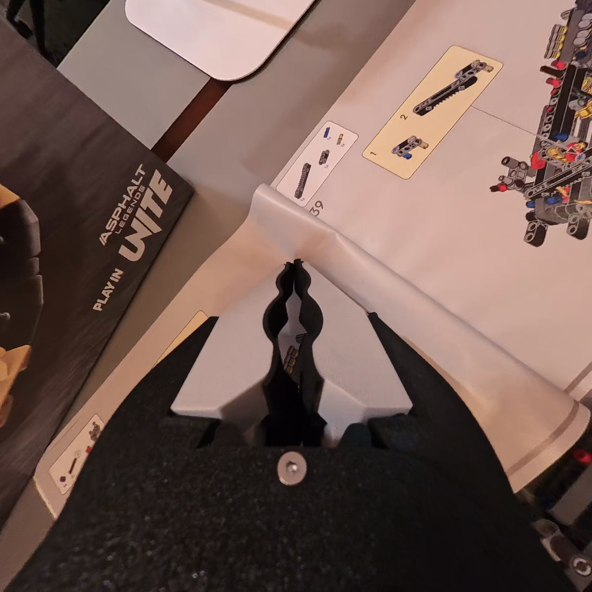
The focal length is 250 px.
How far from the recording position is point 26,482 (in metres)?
0.173

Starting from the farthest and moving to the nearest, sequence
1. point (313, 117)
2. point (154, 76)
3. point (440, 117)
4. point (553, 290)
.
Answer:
point (154, 76) > point (313, 117) > point (440, 117) > point (553, 290)

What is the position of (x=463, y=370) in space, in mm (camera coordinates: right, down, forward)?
(78, 34, 115)

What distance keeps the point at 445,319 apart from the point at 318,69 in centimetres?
18.1

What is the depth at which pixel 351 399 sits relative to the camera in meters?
0.066

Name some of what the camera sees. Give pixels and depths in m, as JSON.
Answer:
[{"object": "instruction booklet", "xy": [432, 224], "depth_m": 0.133}]

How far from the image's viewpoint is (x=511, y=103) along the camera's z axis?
0.437 feet

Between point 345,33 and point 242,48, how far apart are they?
0.074 meters

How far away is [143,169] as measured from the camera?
0.140m

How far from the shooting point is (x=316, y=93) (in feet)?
0.543

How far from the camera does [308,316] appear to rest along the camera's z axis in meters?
0.111

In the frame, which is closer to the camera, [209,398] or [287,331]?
[209,398]

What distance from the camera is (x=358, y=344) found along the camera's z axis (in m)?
0.085

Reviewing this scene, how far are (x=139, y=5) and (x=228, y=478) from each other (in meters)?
0.351

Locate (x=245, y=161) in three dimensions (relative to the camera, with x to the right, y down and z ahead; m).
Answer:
(-0.035, -0.093, 0.171)

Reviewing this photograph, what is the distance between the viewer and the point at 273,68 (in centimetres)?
17.7

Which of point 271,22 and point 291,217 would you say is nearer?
point 291,217

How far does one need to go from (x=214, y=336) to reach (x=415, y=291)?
0.100 meters
